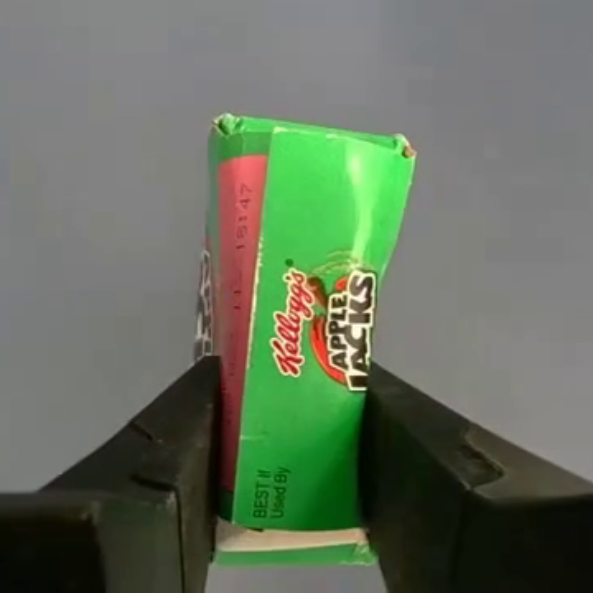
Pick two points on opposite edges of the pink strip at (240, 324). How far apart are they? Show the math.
Actual span ≈ 4.7 cm
Opposite edges: (239, 435), (242, 157)
Span in pixels = √((242 − 239)² + (435 − 157)²) = 278 px
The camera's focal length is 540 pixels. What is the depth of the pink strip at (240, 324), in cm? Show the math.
Depth = focal length × actual span ÷ span in pixels = 540 × 4.7 ÷ 278 = 9.1 cm
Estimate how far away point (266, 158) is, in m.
0.09
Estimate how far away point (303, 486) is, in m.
0.09
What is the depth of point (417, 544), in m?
0.07
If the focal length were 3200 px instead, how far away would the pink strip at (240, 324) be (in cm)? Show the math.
Depth = focal length × actual span ÷ span in pixels = 3200 × 4.7 ÷ 278 = 54.1 cm
